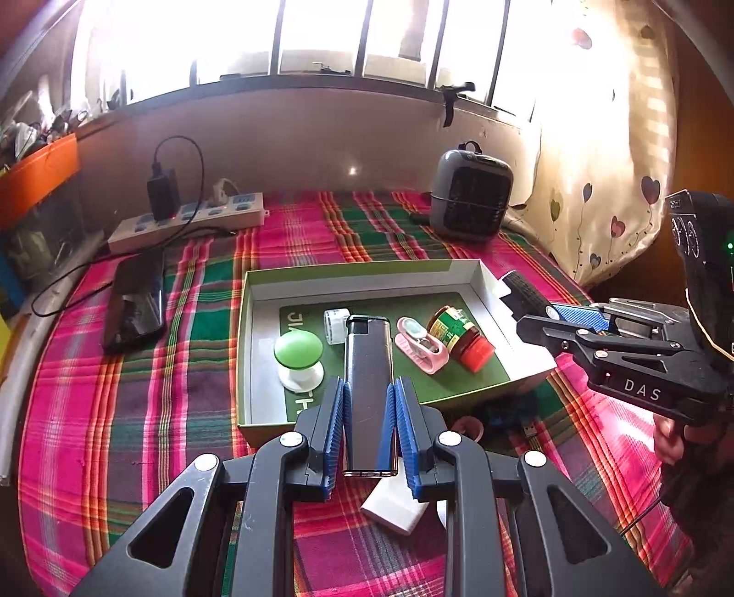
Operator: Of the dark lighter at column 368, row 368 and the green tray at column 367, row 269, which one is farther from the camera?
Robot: green tray
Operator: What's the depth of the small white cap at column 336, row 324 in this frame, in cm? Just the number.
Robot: 21.4
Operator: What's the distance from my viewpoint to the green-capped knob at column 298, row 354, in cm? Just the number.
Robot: 18.0
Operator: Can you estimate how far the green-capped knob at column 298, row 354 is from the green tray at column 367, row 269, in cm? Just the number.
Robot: 11.8
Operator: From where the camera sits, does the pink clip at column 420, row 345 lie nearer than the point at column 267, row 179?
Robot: Yes
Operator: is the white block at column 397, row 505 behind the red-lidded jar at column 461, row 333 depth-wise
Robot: No
